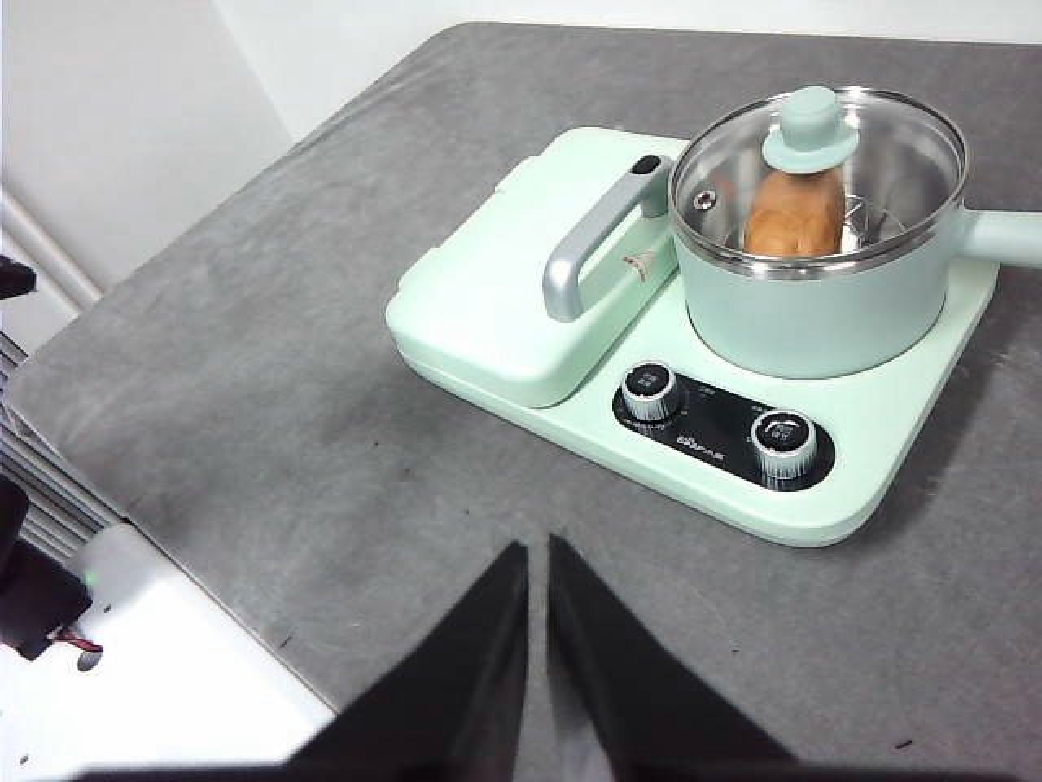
When adding a border on one side to centre the orange-brown potato, which side is left without a border, right or left?
(a) left
(b) right
Answer:
a
To set a sponge in the opposite half of the image from the orange-brown potato, should the robot put it in the right or left half?
(a) left
(b) right
Answer:
a
